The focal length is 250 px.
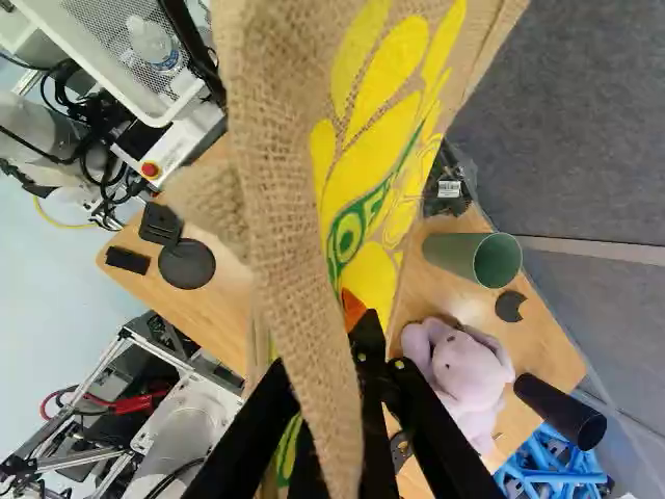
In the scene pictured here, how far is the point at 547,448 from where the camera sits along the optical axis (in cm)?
161.2

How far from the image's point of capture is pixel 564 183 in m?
0.384

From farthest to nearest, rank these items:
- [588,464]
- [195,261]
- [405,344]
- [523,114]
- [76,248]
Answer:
[588,464], [76,248], [405,344], [195,261], [523,114]

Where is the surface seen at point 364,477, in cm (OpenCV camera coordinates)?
(0.8, 7.1, 8.1)

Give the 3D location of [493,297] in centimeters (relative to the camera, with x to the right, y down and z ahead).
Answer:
(36.8, 9.1, 59.6)

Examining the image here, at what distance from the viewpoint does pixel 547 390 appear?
0.585m

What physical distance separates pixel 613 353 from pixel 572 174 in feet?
1.931

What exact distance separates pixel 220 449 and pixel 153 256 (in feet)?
1.509

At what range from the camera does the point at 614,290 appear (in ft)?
1.534

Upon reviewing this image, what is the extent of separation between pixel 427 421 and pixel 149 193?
31.89 inches

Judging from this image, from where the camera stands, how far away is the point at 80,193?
1.949ft

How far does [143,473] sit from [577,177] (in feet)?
2.962

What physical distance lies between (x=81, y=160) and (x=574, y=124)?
0.914 m

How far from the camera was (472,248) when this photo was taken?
37.7 cm

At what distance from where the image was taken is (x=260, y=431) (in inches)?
3.83

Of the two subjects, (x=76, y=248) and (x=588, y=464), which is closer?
(x=76, y=248)

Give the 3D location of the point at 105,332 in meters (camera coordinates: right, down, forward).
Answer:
(-1.020, 0.312, 1.063)

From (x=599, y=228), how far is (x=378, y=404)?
0.511 metres

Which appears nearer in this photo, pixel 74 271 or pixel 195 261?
pixel 195 261

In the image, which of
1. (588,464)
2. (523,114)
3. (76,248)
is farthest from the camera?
(588,464)

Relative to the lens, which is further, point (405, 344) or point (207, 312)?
point (405, 344)

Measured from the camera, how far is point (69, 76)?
18.95 inches

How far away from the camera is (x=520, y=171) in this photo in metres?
0.434
